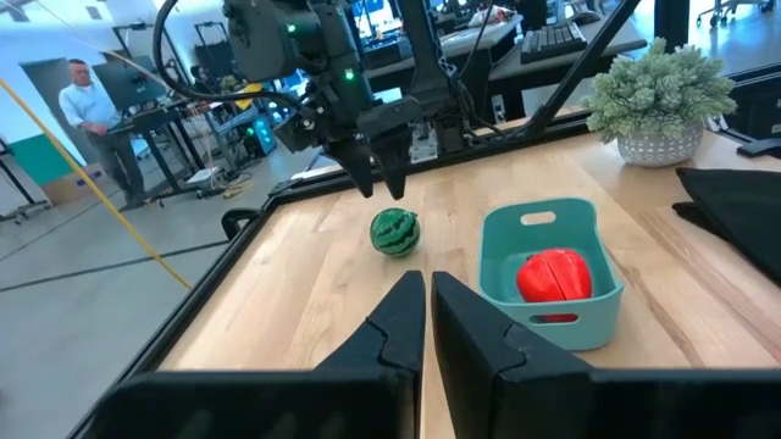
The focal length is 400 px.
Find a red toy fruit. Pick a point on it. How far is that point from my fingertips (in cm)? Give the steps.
Where the fingertips would meet: pixel (430, 292), depth ≈ 11.0 cm
Red toy fruit: pixel (554, 276), depth ≈ 30.9 cm
Ahead = object depth − fingertip depth = 30.9 − 11.0 = 19.9 cm
Right of the fingertips ≈ 11.6 cm
Down from the fingertips ≈ 2.2 cm
Total distance = √(ahead² + right² + down²) = √(19.9² + 11.6² + 2.2²) = 23.1 cm
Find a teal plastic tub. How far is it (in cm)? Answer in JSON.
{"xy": [530, 227], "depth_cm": 41.7}
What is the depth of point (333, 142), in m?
0.457
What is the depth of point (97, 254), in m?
3.518
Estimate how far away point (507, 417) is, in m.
0.056
